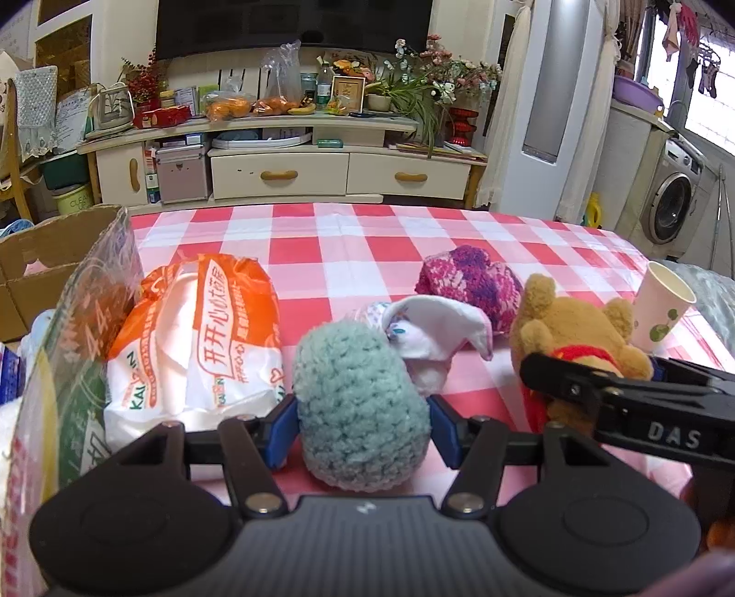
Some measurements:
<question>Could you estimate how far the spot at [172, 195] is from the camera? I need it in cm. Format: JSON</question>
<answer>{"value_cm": 103.3}</answer>
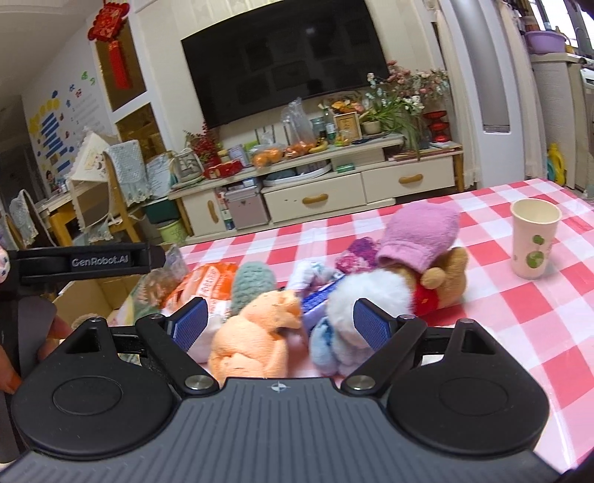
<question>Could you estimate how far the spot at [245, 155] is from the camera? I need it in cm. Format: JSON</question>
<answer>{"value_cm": 141.4}</answer>
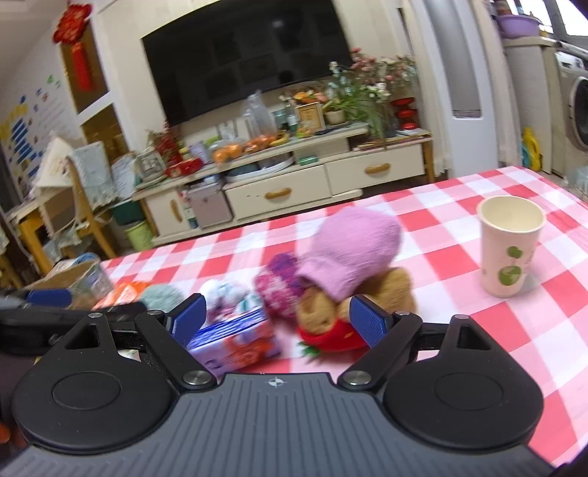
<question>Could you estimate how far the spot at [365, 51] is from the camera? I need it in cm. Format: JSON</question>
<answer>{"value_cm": 113.8}</answer>
